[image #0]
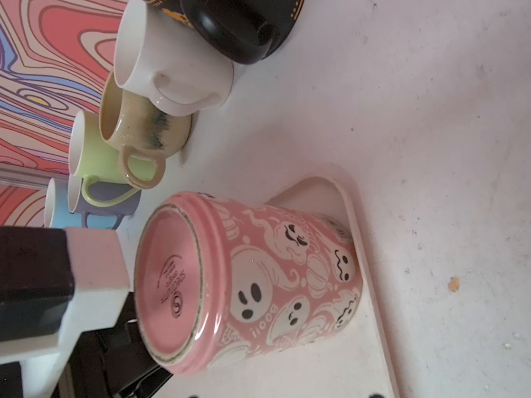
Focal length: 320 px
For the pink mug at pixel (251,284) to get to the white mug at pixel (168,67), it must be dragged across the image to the left.
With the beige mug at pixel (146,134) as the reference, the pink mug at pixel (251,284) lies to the right in the picture.
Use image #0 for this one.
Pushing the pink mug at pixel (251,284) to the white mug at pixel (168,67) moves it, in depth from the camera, farther
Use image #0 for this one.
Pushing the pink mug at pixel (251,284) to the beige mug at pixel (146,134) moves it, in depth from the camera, farther
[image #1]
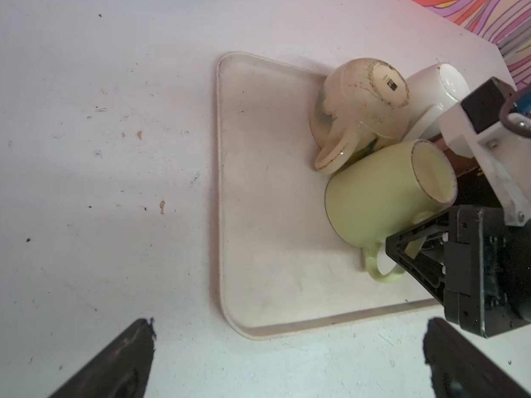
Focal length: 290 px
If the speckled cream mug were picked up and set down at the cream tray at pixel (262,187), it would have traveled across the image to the left.
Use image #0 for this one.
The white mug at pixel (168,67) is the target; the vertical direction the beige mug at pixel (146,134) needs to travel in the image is up.
